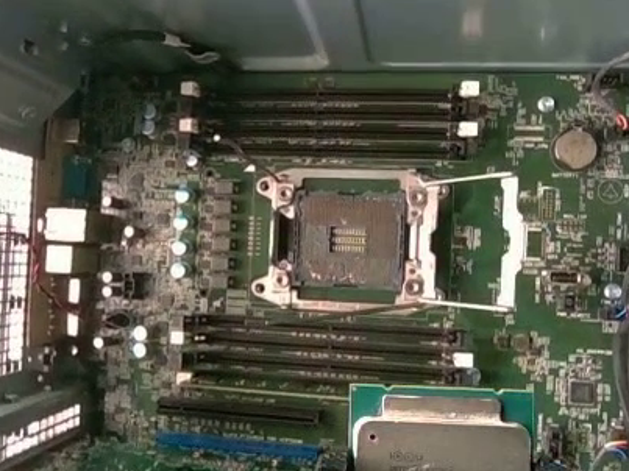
(1) camera to the spot at pixel (422, 345) distance pls
Solution: The depth is 316mm.
(2) camera to the spot at pixel (359, 228) distance pls
Solution: The depth is 326mm.
(3) camera to the spot at pixel (269, 80) distance pls
Solution: The depth is 341mm.
(4) camera to the spot at pixel (159, 91) distance pls
Solution: The depth is 347mm.
(5) camera to the spot at pixel (63, 359) distance pls
Solution: The depth is 342mm.
(6) camera to the spot at pixel (492, 418) distance pls
Solution: The depth is 155mm.
(7) Estimate the camera's range to the spot at pixel (512, 395).
Solution: It's 159mm away.
